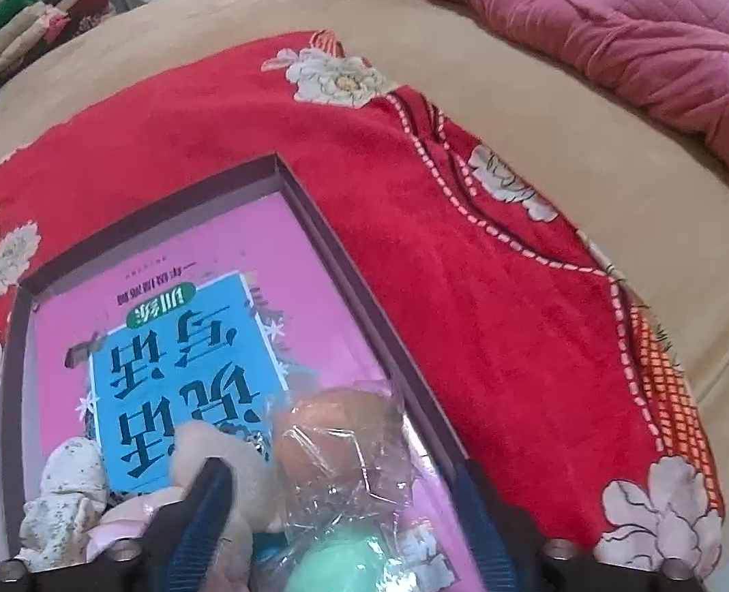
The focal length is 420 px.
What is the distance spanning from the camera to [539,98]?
0.380 m

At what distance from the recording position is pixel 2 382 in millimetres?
187

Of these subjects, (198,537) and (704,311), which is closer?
(198,537)

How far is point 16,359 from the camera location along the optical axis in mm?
208

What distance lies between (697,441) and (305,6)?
0.870m

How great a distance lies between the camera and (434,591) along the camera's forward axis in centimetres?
13.7

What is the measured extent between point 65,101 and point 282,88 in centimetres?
53.9

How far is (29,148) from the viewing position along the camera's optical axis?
1.440ft

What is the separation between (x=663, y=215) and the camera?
265 millimetres

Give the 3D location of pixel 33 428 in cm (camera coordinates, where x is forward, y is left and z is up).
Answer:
(19.3, 20.6, -7.5)

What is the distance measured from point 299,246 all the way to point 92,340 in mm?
150

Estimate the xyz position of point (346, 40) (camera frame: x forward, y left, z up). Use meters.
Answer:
(0.511, 0.020, 0.360)

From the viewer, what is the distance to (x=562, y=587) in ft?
0.190

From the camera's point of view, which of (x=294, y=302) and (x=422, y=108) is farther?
(x=422, y=108)

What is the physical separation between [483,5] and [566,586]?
27.21 inches

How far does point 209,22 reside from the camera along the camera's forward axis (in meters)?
0.706

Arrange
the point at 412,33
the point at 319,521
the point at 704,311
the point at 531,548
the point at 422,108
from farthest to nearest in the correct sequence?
the point at 412,33 > the point at 422,108 > the point at 704,311 > the point at 319,521 > the point at 531,548

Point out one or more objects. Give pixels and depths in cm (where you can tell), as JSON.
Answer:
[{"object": "beige plush toy", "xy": [254, 478], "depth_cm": 14.5}, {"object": "orange sponge", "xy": [335, 435], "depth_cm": 14.4}, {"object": "white floral scrunchie", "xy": [66, 490], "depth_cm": 12.0}, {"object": "clear bag", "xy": [356, 483]}, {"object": "shallow grey box", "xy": [276, 167], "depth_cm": 28.7}]
